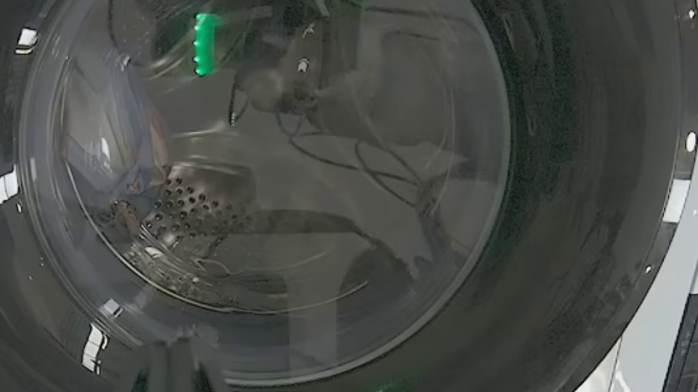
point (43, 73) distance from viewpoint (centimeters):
35.0
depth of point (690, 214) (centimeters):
43.8
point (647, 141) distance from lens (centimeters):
35.7
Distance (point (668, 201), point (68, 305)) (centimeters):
34.1
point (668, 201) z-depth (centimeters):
36.8
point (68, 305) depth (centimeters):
37.4
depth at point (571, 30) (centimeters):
35.1
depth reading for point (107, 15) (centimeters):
35.1
